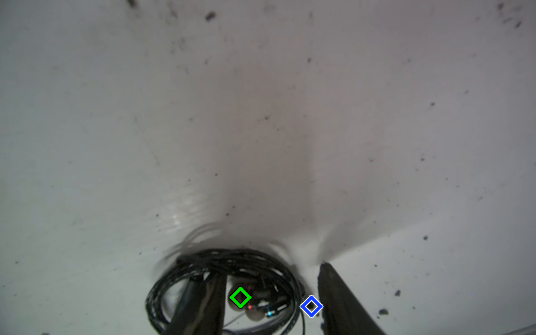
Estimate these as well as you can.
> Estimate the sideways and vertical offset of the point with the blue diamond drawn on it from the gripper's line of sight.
right 2.5 centimetres, down 3.3 centimetres
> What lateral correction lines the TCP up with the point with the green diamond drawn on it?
left 1.5 centimetres
